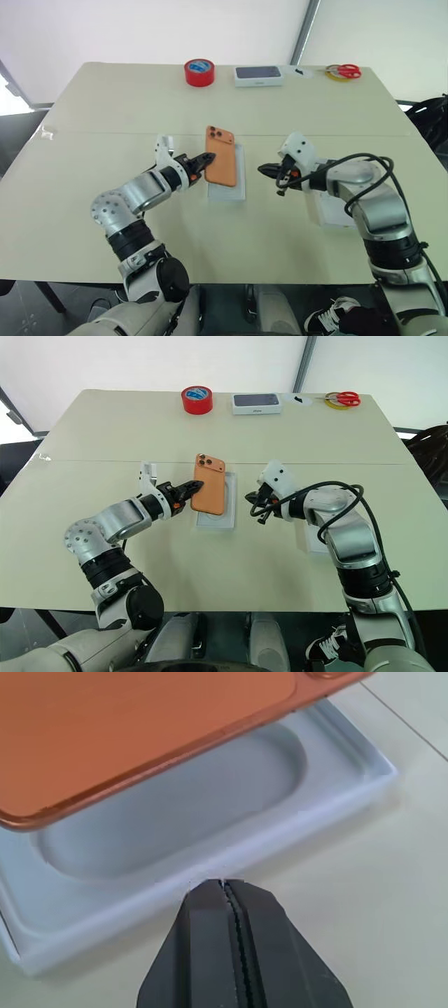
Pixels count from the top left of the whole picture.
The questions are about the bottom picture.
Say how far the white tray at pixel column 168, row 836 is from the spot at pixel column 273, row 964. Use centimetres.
About 13.7 cm, straight-line.
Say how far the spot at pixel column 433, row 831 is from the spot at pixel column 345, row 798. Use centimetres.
About 4.5 cm, straight-line.
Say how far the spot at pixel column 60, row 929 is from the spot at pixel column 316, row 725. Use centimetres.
About 17.1 cm, straight-line.
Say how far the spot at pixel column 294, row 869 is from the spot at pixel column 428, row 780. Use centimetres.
About 9.8 cm, straight-line.
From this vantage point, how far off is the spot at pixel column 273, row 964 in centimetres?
It's 6.7 cm away.
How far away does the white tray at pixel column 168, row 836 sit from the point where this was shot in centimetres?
Roughly 19.9 cm.
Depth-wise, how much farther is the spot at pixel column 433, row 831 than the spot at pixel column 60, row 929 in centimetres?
The spot at pixel column 433, row 831 is 5.5 cm farther back.
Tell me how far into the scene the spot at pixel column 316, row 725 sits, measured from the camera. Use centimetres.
Maybe 25.0 cm.
